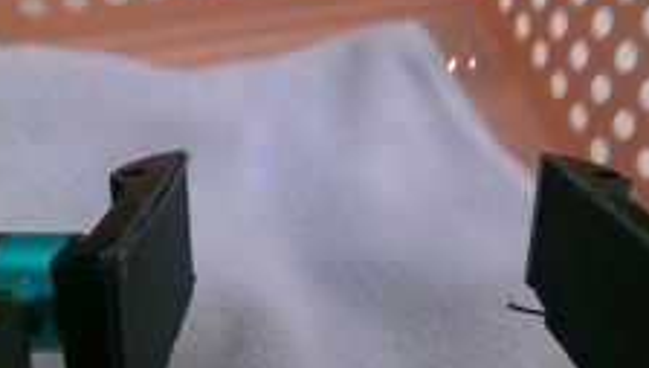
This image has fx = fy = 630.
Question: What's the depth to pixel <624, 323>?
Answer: 80 millimetres

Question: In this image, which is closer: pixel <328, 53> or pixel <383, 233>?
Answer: pixel <383, 233>

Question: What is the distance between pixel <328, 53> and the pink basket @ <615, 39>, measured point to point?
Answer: 106 millimetres

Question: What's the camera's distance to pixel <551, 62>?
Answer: 244 millimetres

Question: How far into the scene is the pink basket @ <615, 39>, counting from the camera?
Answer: 212 millimetres

